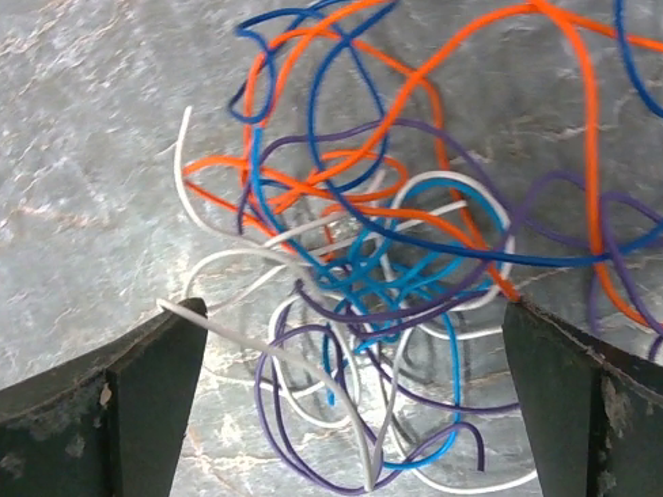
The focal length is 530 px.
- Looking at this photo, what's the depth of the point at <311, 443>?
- about 191 mm
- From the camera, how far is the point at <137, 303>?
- about 212 mm
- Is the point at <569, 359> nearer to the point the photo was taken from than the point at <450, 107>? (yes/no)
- yes
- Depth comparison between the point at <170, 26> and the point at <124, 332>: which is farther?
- the point at <124, 332>
